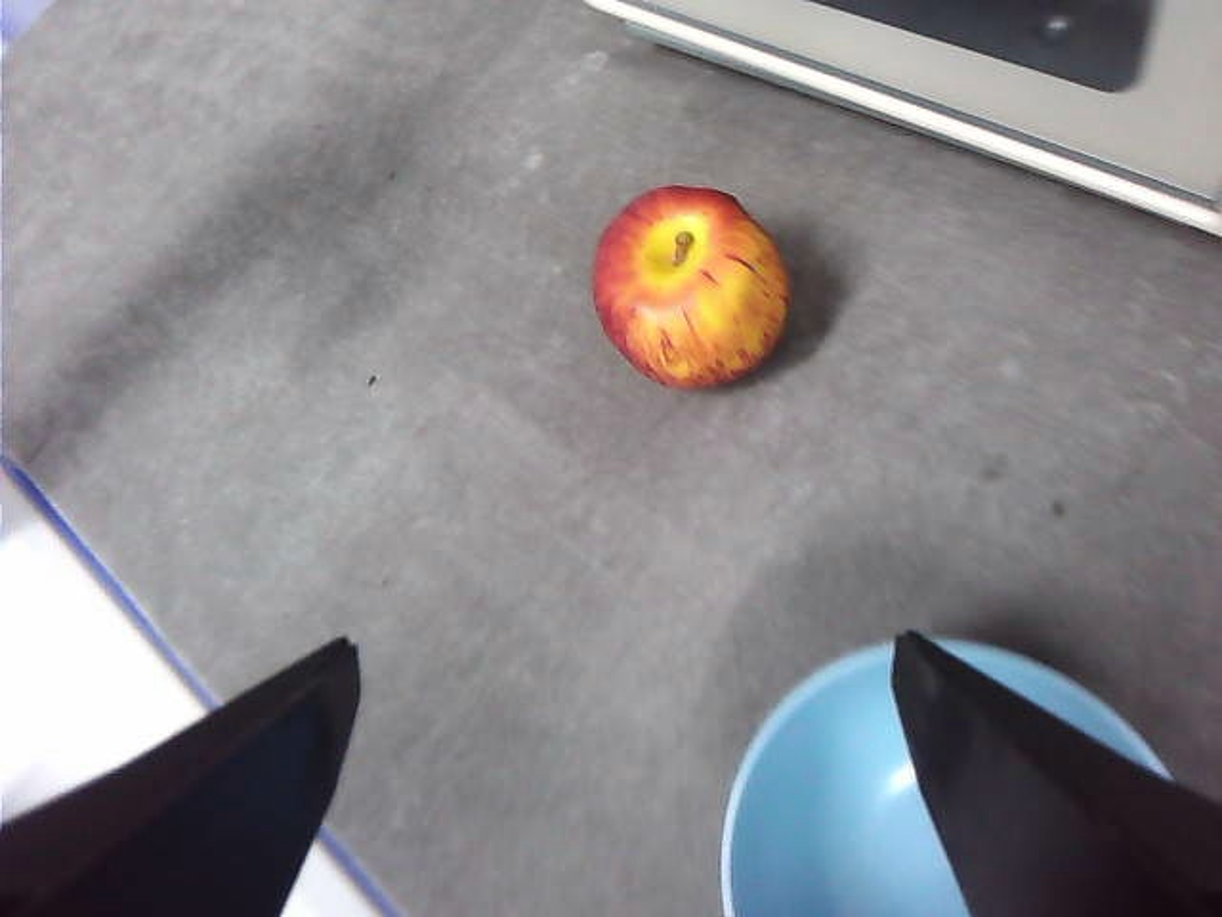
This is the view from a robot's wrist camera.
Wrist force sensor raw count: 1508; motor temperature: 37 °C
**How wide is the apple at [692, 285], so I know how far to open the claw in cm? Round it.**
8 cm.

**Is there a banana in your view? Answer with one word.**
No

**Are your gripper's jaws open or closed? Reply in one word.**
Open

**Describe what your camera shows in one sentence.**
A red and yellow apple sits on a grey surface, with a light blue bowl partly behind one of the dark gripper fingers and a pale object with a dark panel at the top right.

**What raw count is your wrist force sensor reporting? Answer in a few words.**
1508 counts

